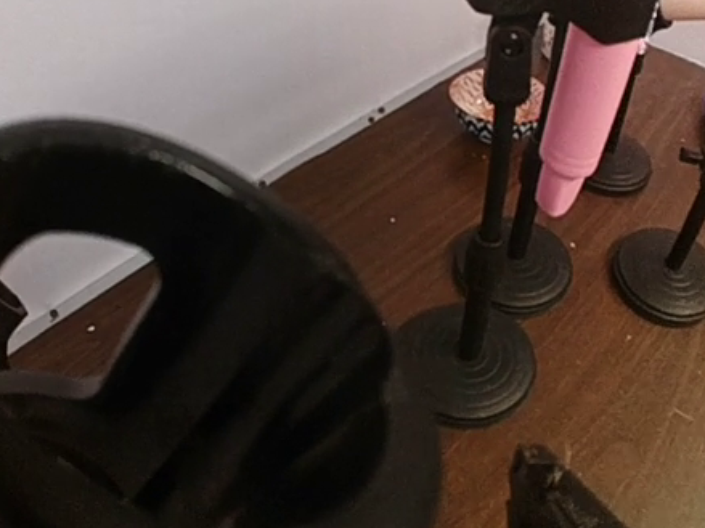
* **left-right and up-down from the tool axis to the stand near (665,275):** right by 27.5 cm; down by 15.6 cm
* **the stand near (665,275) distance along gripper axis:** 30.3 cm
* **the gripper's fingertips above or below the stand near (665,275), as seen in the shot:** below
